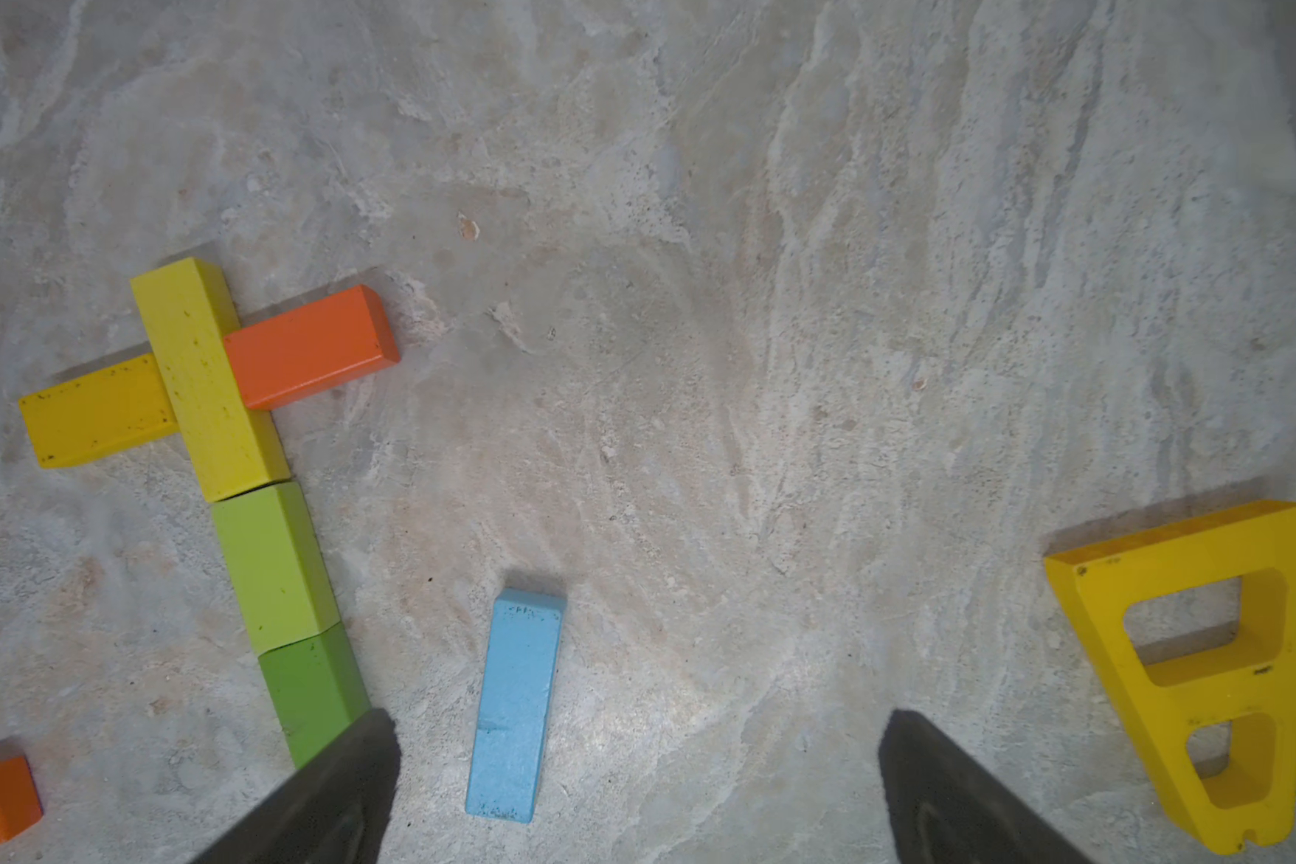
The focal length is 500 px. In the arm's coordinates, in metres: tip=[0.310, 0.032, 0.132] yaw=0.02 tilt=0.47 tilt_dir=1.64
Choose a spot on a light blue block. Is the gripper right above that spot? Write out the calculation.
Light blue block: pixel (525, 631)
Spot straight below the gripper: (650, 573)
Gap right in the image: about -0.051 m
Gap up in the image: about -0.020 m
Image right, in the arm's axes = (cos(yaw), sin(yaw)) = (cos(0.02), sin(0.02)) = (1.000, 0.020)
Image up, in the arm's axes = (-sin(yaw), cos(yaw)) = (-0.020, 1.000)
Move = gap right * image right + gap up * image up = -0.051 * (1.000, 0.020) + (-0.020) * (-0.020, 1.000) = (-0.051, -0.021) m
Target = tip + move = (0.310, 0.032) + (-0.051, -0.021) = (0.259, 0.011) m
Length of the move = sqrt((-0.051)^2 + (-0.021)^2) = 0.055 m
Lined up (within 0.02 m)? 0.055 >= 0.02, so no
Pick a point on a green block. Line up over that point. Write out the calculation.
Green block: pixel (265, 521)
Spot straight below the gripper: (650, 573)
Gap right in the image: about -0.160 m
Gap up in the image: about 0.022 m
Image right, in the arm's axes = (cos(yaw), sin(yaw)) = (cos(0.02), sin(0.02)) = (1.000, 0.020)
Image up, in the arm's axes = (-sin(yaw), cos(yaw)) = (-0.020, 1.000)
Move = gap right * image right + gap up * image up = -0.160 * (1.000, 0.020) + 0.022 * (-0.020, 1.000) = (-0.160, 0.019) m
Target = tip + move = (0.310, 0.032) + (-0.160, 0.019) = (0.150, 0.051) m
Length of the move = sqrt((-0.160)^2 + 0.019^2) = 0.161 m
Lined up already (within 0.02 m)? 0.161 >= 0.02, so no
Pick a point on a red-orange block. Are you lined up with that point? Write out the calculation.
Red-orange block: pixel (329, 342)
Spot straight below the gripper: (650, 573)
Gap right in the image: about -0.130 m
Gap up in the image: about 0.091 m
Image right, in the arm's axes = (cos(yaw), sin(yaw)) = (cos(0.02), sin(0.02)) = (1.000, 0.020)
Image up, in the arm's axes = (-sin(yaw), cos(yaw)) = (-0.020, 1.000)
Move = gap right * image right + gap up * image up = -0.130 * (1.000, 0.020) + 0.091 * (-0.020, 1.000) = (-0.132, 0.088) m
Target = tip + move = (0.310, 0.032) + (-0.132, 0.088) = (0.178, 0.120) m
Length of the move = sqrt((-0.132)^2 + 0.088^2) = 0.159 m
Lined up (within 0.02 m)? 0.159 >= 0.02, so no
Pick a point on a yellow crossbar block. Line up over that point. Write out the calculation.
Yellow crossbar block: pixel (181, 294)
Spot straight below the gripper: (650, 573)
Gap right in the image: about -0.192 m
Gap up in the image: about 0.110 m
Image right, in the arm's axes = (cos(yaw), sin(yaw)) = (cos(0.02), sin(0.02)) = (1.000, 0.020)
Image up, in the arm's axes = (-sin(yaw), cos(yaw)) = (-0.020, 1.000)
Move = gap right * image right + gap up * image up = -0.192 * (1.000, 0.020) + 0.110 * (-0.020, 1.000) = (-0.194, 0.106) m
Target = tip + move = (0.310, 0.032) + (-0.194, 0.106) = (0.116, 0.138) m
Length of the move = sqrt((-0.194)^2 + 0.106^2) = 0.221 m
Lined up already (within 0.02 m)? 0.221 >= 0.02, so no
